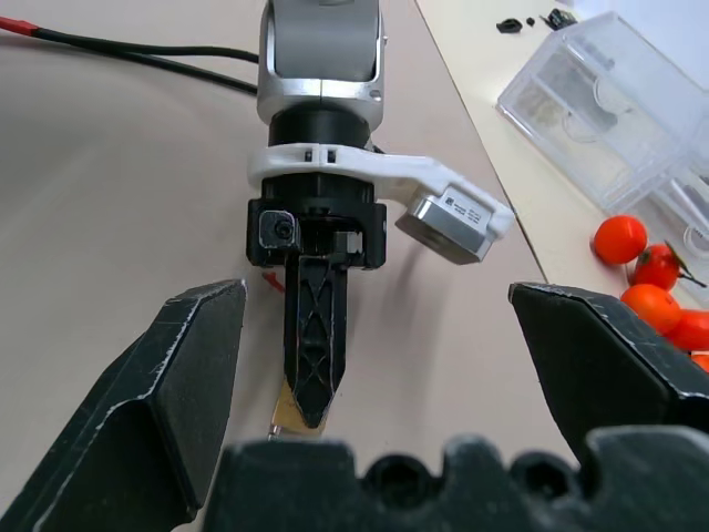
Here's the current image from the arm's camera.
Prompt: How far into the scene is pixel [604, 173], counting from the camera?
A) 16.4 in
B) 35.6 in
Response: A

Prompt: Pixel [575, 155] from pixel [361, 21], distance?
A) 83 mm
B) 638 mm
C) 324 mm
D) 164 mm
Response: C

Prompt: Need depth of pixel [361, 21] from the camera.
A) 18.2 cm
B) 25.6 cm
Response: A

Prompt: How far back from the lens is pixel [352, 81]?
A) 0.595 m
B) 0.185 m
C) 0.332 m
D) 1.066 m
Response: B

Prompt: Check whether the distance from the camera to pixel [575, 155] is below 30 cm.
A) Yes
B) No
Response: B

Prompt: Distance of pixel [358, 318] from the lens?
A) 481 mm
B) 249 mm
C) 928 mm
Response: B

